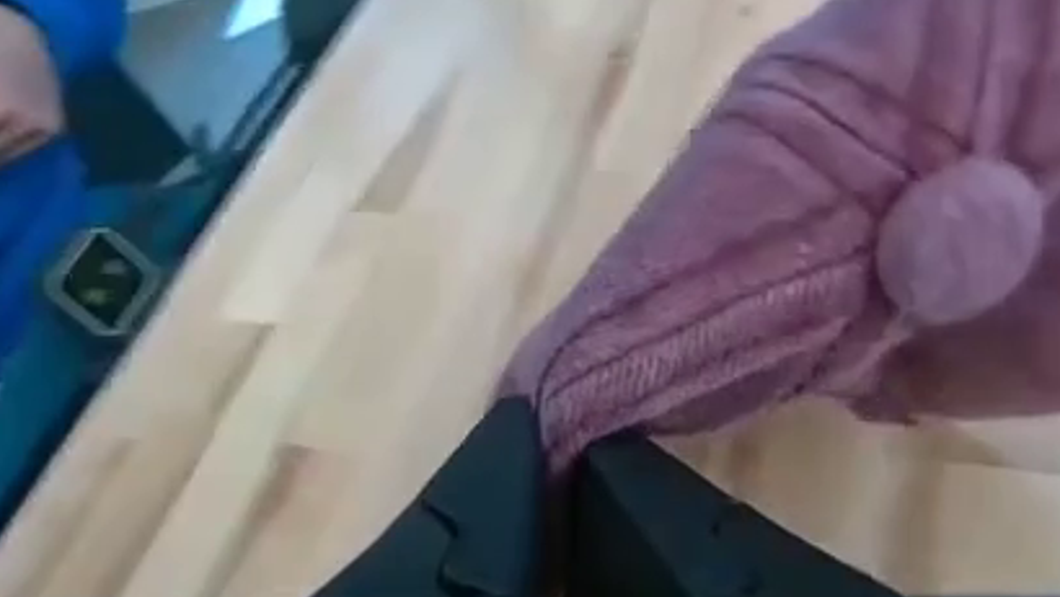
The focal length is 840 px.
Tell me the width of the top button @ [960, 231] in the real world.
About 2 cm, judging by the image.
Tell me how far into the scene the top button @ [960, 231] sits, measured from the camera.
It's 9 cm away.
